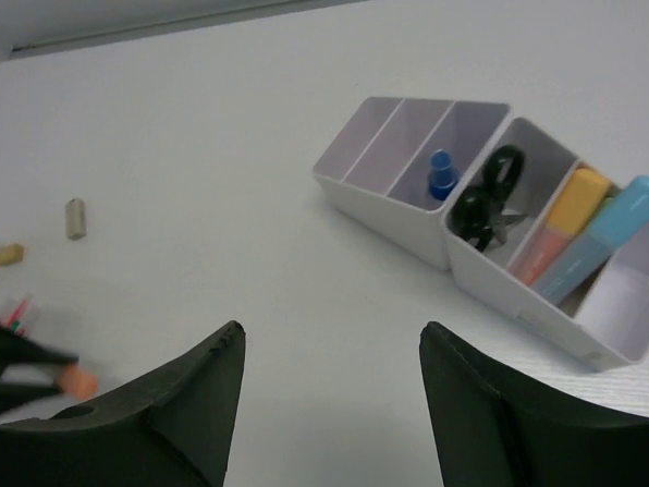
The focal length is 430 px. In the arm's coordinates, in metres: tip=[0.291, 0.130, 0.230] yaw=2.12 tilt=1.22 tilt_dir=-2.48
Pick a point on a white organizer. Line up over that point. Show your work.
White organizer: at (371, 173)
Going straight down, the gripper lands at: (417, 388)
Offset right in the image ≈ -0.020 m
Offset up in the image ≈ 0.180 m
Image right, in the arm's axes = (cos(yaw), sin(yaw)) = (cos(2.12), sin(2.12)) = (-0.522, 0.853)
Image up, in the arm's axes = (-sin(yaw), cos(yaw)) = (-0.853, -0.522)
Move = offset right * image right + offset up * image up = -0.020 * (-0.522, 0.853) + 0.180 * (-0.853, -0.522) = (-0.143, -0.111) m
Target = tip + move = (0.291, 0.130) + (-0.143, -0.111) = (0.148, 0.019) m
Distance to move = sqrt((-0.143)^2 + (-0.111)^2) = 0.181 m
Lined up to begin with (within 0.02 m)? 0.181 >= 0.02, so no
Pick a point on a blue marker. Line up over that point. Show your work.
Blue marker: at (643, 198)
Going straight down, the gripper lands at: (417, 388)
Offset right in the image ≈ 0.153 m
Offset up in the image ≈ 0.091 m
Image right, in the arm's axes = (cos(yaw), sin(yaw)) = (cos(2.12), sin(2.12)) = (-0.522, 0.853)
Image up, in the arm's axes = (-sin(yaw), cos(yaw)) = (-0.853, -0.522)
Move = offset right * image right + offset up * image up = 0.153 * (-0.522, 0.853) + 0.091 * (-0.853, -0.522) = (-0.157, 0.083) m
Target = tip + move = (0.291, 0.130) + (-0.157, 0.083) = (0.134, 0.213) m
Distance to move = sqrt((-0.157)^2 + 0.083^2) = 0.178 m
Lined up to begin with (within 0.02 m)? 0.178 >= 0.02, so no
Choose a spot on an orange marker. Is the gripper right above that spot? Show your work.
Orange marker: at (583, 195)
Going straight down, the gripper lands at: (417, 388)
Offset right in the image ≈ 0.128 m
Offset up in the image ≈ 0.108 m
Image right, in the arm's axes = (cos(yaw), sin(yaw)) = (cos(2.12), sin(2.12)) = (-0.522, 0.853)
Image up, in the arm's axes = (-sin(yaw), cos(yaw)) = (-0.853, -0.522)
Move = offset right * image right + offset up * image up = 0.128 * (-0.522, 0.853) + 0.108 * (-0.853, -0.522) = (-0.159, 0.053) m
Target = tip + move = (0.291, 0.130) + (-0.159, 0.053) = (0.132, 0.183) m
Distance to move = sqrt((-0.159)^2 + 0.053^2) = 0.168 m
Lined up (within 0.02 m)? 0.168 >= 0.02, so no
